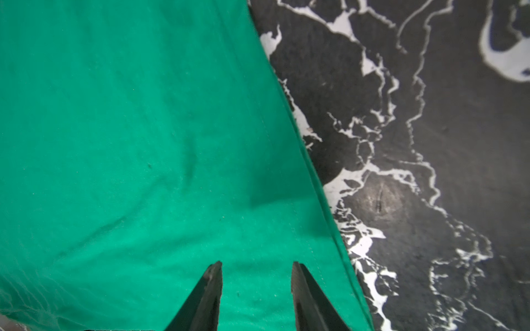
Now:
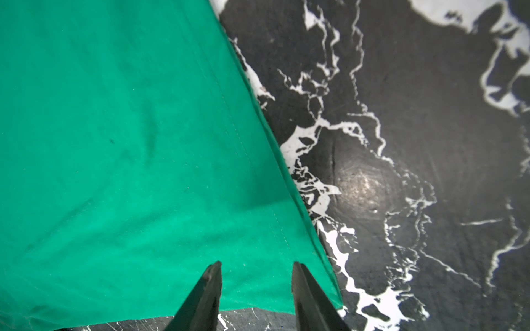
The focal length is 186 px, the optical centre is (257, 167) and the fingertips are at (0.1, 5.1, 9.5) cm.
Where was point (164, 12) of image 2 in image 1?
[214, 51]
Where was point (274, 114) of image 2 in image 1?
[320, 155]
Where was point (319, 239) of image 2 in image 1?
[357, 279]
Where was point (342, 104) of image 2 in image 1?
[395, 152]
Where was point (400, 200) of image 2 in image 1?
[450, 251]
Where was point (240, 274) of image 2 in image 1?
[270, 303]
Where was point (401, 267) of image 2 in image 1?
[445, 316]
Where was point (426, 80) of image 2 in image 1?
[494, 135]
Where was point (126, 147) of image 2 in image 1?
[163, 173]
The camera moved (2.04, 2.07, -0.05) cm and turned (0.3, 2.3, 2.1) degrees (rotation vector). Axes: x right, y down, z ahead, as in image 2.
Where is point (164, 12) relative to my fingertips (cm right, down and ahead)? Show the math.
Match in image 1: (214, 51)
Lens distortion: small
Corrected for the turn = (214, 51) rotated by (-0.3, -2.3, -2.1) degrees = (202, 53)
Parallax in y = 53 - 12 = 41 px
Pixels from centre = 53 - 167 = -114 px
Depth = (focal length * move down - pixels from centre * move ahead) / parallax = (186 * 2.07 - (-114) * (-0.05)) / 41 = (385.02 - 5.7) / 41 = 379.32 / 41 = 9.3 cm
Right of the camera ≈ -4.6 cm
Down from the camera ≈ -7.2 cm
Offset = (right, down, depth) - fingertips = (-4.6, -7.2, 9.3) - (0.1, 5.1, 9.5) = (-4.7, -12.3, -0.2) cm
Between the fingers? no
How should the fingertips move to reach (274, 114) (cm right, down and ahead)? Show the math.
Match in image 1: (320, 155)
Lens distortion: small
Corrected for the turn = (320, 155) rotated by (-0.3, -2.3, -2.1) degrees = (311, 154)
Parallax in y = 154 - 114 = 40 px
Pixels from centre = 154 - 167 = -13 px
Depth = (focal length * move down - pixels from centre * move ahead) / parallax = (186 * 2.07 - (-13) * (-0.05)) / 40 = (385.02 - 0.65) / 40 = 384.37 / 40 = 9.6 cm
Right of the camera = (x - centre x) * depth / focal length = (274 - 257) * 9.6 / 186 = 0.9 cm
Down from the camera = (y - centre y) * depth / focal length = (114 - 167) * 9.6 / 186 = -2.7 cm
Offset = (right, down, depth) - fingertips = (0.9, -2.7, 9.6) - (0.1, 5.1, 9.5) = (0.8, -7.8, 0.1) cm
Between the fingers? no
